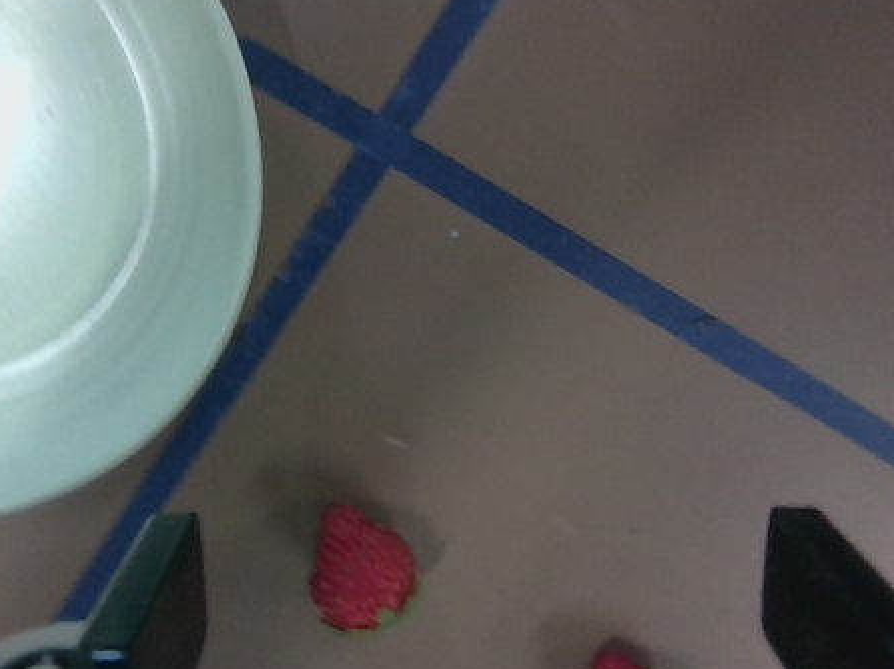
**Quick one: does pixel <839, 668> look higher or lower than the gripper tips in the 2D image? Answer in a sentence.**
In the 2D image, pixel <839, 668> appears lower than the gripper tips.

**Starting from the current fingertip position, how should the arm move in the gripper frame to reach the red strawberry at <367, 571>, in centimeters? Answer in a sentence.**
2.7 cm to the left, 6.2 cm down and 10.7 cm forward to get there.

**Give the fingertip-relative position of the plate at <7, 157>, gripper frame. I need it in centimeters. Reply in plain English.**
11.4 cm to the left, 6.0 cm up and 8.4 cm forward in the hand's frame.

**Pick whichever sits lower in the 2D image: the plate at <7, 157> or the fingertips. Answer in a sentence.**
The fingertips are lower in the 2D image.

